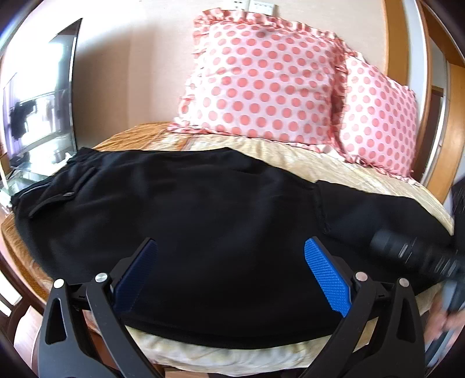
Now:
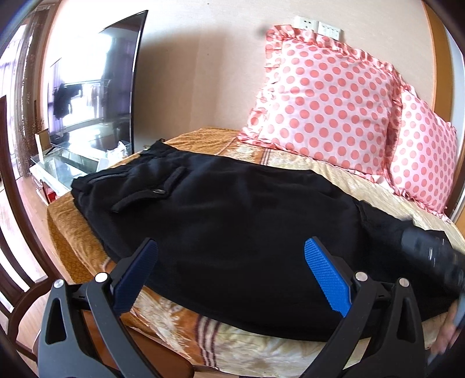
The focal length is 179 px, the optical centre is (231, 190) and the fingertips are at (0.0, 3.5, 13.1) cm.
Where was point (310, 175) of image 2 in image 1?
[225, 153]
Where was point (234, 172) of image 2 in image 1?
[134, 163]
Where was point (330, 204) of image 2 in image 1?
[247, 181]
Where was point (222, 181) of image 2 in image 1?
[121, 175]
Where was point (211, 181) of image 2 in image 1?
[110, 176]
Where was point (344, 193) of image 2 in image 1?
[271, 167]
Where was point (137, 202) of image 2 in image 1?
[47, 207]
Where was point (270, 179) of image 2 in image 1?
[176, 164]
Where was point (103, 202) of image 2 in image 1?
[25, 212]
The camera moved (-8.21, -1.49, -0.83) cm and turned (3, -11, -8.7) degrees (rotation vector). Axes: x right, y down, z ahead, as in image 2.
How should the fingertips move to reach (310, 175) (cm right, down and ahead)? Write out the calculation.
In image 1: (225, 153)
Lens distortion: too large to triangulate
Depth by eye ~ 28.1 cm
Right of the camera ~ 13.2 cm
Down from the camera ~ -2.4 cm
From the fingertips = (right, down, depth) - fingertips = (13.2, -2.4, 28.1) - (0.0, 3.5, 13.1) = (13.2, -5.9, 15.0) cm
Between the fingers? no
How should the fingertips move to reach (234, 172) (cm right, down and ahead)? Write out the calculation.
In image 1: (134, 163)
Lens distortion: too large to triangulate
Depth by eye ~ 23.3 cm
Right of the camera = (x - centre x) * depth / focal length = (234 - 231) * 23.3 / 179 = 0.4 cm
Down from the camera = (y - centre y) * depth / focal length = (172 - 190) * 23.3 / 179 = -2.3 cm
From the fingertips = (right, down, depth) - fingertips = (0.4, -2.3, 23.3) - (0.0, 3.5, 13.1) = (0.4, -5.8, 10.2) cm
Between the fingers? no
